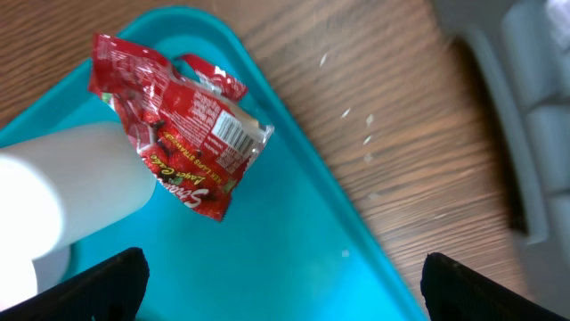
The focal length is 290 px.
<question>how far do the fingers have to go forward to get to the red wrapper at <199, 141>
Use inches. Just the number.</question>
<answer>4.2</answer>
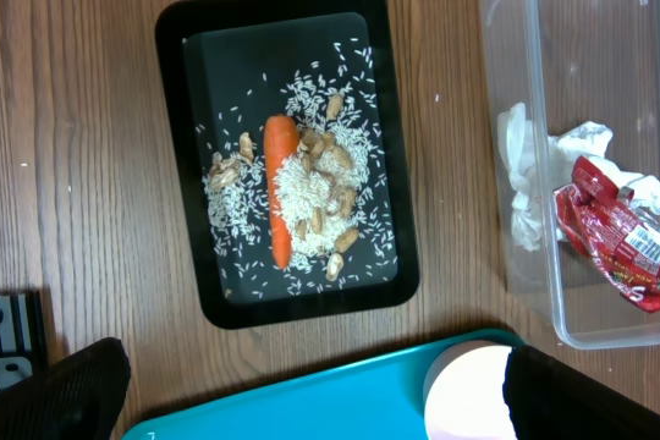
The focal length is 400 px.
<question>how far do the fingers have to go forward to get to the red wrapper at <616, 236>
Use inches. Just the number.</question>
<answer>7.7</answer>
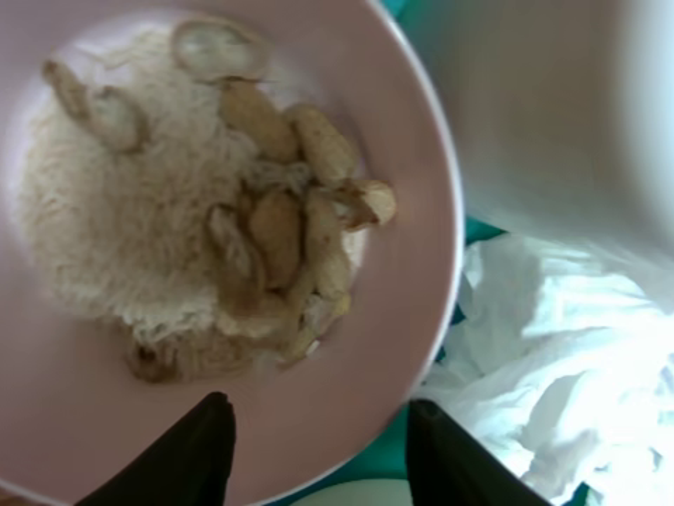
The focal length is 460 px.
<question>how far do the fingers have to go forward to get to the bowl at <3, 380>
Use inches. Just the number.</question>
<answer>0.5</answer>
